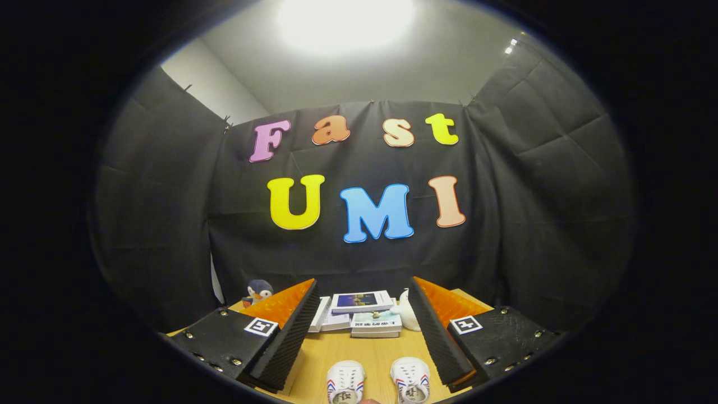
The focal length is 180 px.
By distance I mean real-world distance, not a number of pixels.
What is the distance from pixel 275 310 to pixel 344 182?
915mm

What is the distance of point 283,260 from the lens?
0.912 metres

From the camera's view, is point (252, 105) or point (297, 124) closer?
point (297, 124)

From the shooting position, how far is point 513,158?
687 millimetres

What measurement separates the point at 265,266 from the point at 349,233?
544mm

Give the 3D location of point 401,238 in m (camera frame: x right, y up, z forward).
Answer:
(0.194, -0.170, 0.918)

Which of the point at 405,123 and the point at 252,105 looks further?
the point at 252,105

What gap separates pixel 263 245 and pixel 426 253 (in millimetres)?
897

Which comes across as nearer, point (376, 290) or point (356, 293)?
point (356, 293)

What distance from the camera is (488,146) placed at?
2.818 ft

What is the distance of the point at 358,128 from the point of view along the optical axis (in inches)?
40.39

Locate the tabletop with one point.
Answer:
(376, 350)

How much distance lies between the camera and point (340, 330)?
1.733ft

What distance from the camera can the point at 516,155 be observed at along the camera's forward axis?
0.655 metres

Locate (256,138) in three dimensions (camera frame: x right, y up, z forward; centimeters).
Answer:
(-75.2, 56.6, 103.3)

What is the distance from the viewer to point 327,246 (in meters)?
0.927

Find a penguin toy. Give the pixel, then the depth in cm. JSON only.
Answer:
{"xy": [259, 291], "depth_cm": 54.0}

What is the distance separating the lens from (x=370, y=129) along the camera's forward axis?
40.18 inches

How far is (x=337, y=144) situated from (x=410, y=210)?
597 mm
